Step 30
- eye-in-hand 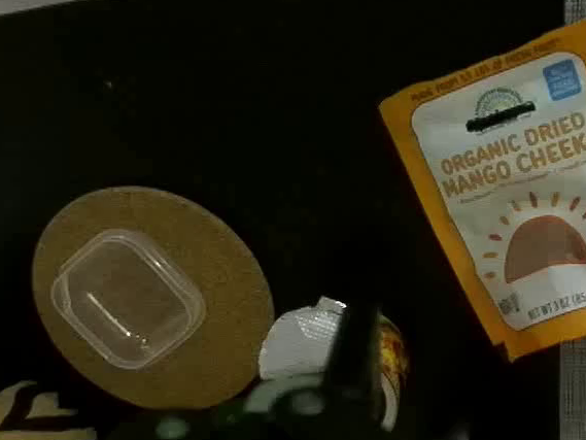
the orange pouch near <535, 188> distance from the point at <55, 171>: 33.4 cm
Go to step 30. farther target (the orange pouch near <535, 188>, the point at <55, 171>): the point at <55, 171>
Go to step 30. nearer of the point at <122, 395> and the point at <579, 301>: the point at <579, 301>
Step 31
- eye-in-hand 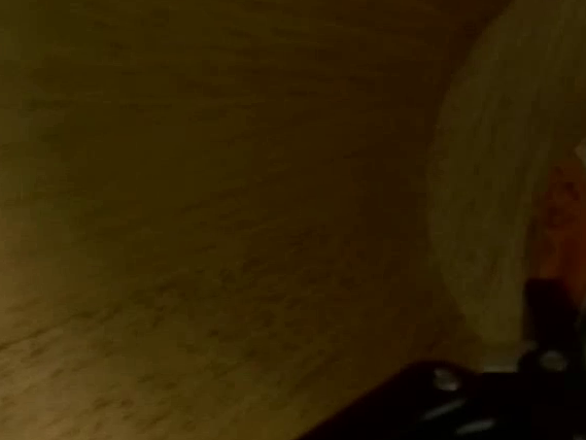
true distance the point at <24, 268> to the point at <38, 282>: 0.4 cm
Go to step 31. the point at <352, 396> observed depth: 21.1 cm
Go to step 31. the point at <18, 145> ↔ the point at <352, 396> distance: 11.0 cm
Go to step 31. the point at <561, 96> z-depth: 21.5 cm
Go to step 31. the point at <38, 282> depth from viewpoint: 15.9 cm
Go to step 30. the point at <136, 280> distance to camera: 55.8 cm
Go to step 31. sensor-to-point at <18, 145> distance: 14.7 cm
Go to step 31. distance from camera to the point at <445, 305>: 23.9 cm
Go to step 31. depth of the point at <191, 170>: 17.6 cm
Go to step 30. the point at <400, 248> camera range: 51.3 cm
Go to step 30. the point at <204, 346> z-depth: 57.9 cm
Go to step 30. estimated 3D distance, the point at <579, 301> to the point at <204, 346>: 28.3 cm
